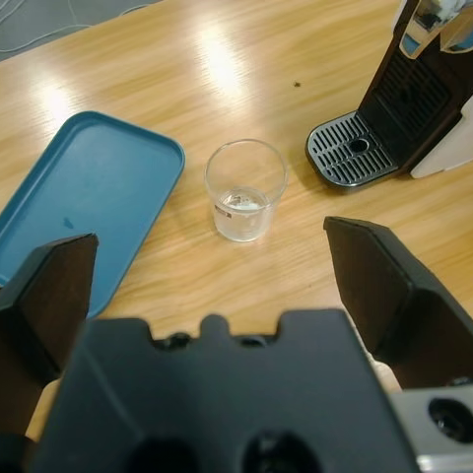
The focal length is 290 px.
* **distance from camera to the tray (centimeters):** 35.6
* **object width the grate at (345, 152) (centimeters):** 7.2
